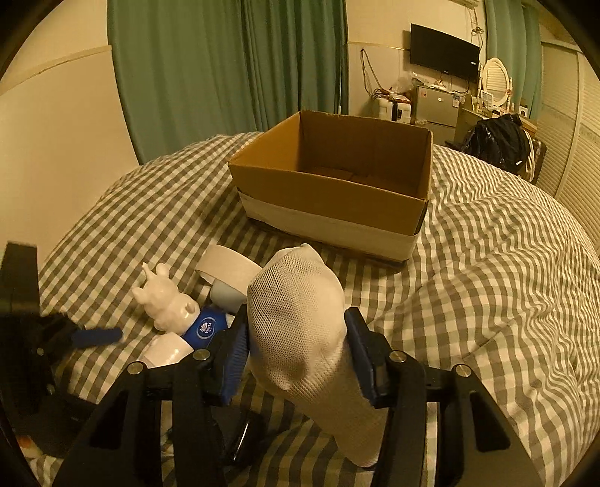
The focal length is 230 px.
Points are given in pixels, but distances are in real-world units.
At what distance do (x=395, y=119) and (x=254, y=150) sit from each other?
1.662 metres

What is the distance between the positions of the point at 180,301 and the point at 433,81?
2.403 m

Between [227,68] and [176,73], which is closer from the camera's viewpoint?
[176,73]

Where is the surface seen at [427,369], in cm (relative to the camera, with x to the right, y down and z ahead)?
(4.6, 4.3, 6.7)

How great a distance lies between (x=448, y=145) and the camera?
1244 millimetres

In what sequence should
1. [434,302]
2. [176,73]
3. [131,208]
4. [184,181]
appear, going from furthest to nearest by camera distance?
[176,73] > [184,181] > [131,208] > [434,302]

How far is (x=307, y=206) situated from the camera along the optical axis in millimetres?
232

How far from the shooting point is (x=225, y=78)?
1.298 metres

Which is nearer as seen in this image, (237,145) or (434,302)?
(434,302)

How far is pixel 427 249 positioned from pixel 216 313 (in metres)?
0.250

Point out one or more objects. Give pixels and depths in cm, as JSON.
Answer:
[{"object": "box", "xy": [330, 195], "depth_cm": 20.9}, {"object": "bed", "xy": [488, 281], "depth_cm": 16.0}, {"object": "sock", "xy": [296, 318], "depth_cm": 9.0}]

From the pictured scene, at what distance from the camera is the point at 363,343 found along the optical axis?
82mm

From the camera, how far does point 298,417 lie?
0.480ft

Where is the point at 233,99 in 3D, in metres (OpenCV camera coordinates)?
(-0.530, -1.208, 1.487)

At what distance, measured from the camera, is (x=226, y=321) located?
198mm

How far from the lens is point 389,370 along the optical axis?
68 millimetres

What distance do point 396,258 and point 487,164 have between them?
475 mm

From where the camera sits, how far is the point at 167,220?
0.259 meters
